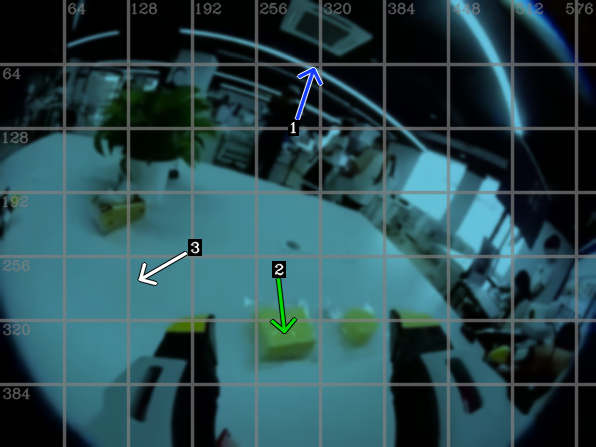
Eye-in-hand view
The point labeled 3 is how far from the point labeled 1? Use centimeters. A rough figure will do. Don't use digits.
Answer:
Four hundred forty-nine centimetres.
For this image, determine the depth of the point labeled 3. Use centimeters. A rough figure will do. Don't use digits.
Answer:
Twenty-four centimetres.
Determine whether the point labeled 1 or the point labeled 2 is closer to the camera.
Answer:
The point labeled 2.
